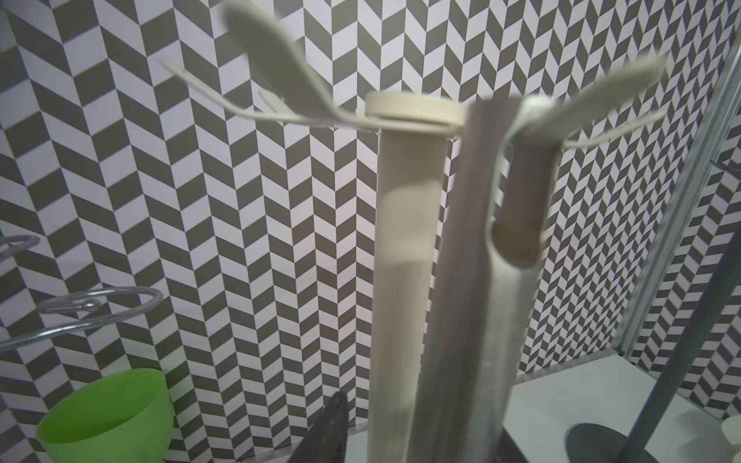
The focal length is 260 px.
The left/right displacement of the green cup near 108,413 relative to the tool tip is 11.8 inches to the left.
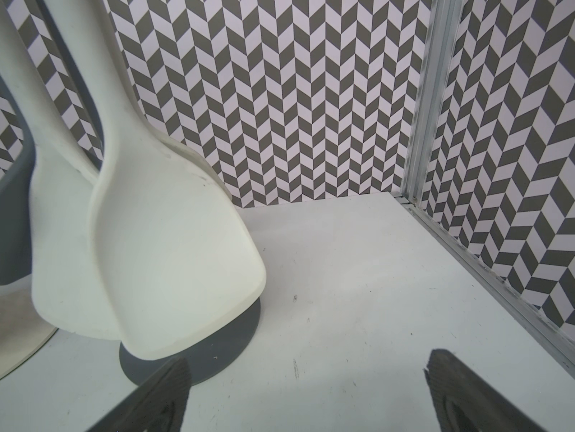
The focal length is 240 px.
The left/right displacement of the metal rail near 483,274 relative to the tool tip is 10.6 inches to the right.
